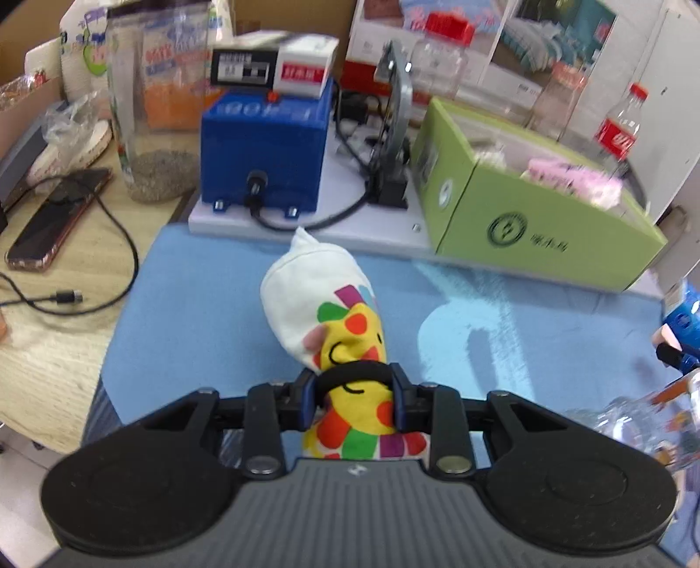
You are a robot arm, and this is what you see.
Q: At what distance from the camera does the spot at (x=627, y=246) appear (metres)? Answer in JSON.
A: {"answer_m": 0.251}
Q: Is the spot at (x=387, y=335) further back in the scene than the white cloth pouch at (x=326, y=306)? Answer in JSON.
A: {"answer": true}
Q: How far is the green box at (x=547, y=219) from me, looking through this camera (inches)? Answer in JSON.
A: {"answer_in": 9.1}
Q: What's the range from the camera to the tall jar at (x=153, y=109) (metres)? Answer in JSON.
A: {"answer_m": 0.203}
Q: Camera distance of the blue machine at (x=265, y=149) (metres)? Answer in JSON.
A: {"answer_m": 0.216}
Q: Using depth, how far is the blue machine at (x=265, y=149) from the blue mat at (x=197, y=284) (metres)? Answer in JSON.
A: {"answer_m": 0.110}
